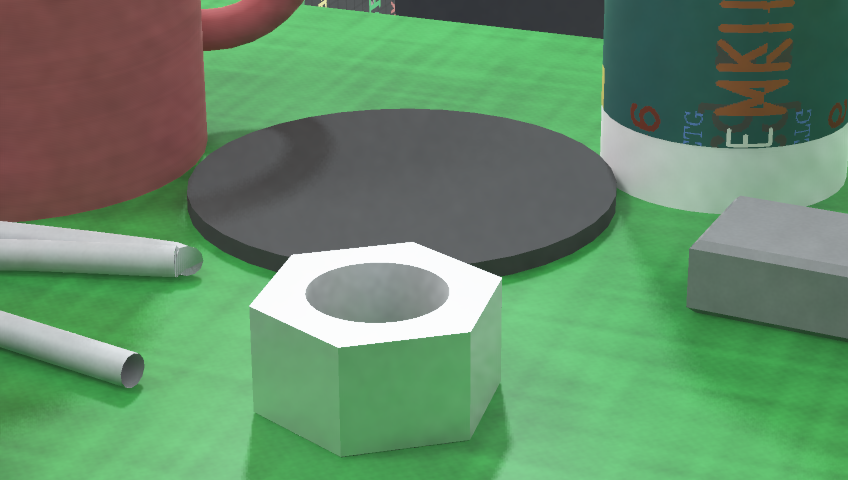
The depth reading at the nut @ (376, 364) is 330 mm.
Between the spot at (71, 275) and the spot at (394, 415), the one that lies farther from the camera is the spot at (71, 275).
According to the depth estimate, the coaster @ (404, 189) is 434 mm from the camera.
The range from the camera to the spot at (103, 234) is 406 mm.
